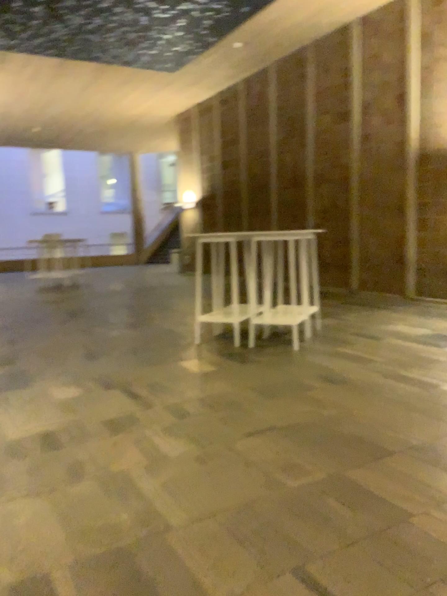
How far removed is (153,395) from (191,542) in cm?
179

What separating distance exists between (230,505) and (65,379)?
7.59 feet

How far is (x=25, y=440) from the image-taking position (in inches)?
115

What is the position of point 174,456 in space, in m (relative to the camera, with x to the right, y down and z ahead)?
(-0.25, 0.88, 2.66)

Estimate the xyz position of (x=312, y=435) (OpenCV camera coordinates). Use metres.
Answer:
(0.51, 0.83, 2.88)

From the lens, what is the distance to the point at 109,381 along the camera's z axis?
13.1 ft

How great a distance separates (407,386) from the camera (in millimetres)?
3699

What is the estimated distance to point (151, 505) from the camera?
7.15 ft

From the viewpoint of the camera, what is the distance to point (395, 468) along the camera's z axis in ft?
8.05

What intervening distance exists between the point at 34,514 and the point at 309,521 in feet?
3.79

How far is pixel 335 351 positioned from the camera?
479 cm

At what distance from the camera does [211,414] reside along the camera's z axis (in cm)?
325

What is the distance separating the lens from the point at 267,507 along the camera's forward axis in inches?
84.0

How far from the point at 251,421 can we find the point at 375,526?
122cm

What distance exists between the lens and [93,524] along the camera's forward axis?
2045 millimetres

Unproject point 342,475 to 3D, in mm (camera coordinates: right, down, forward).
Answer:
(574, 880, 2400)
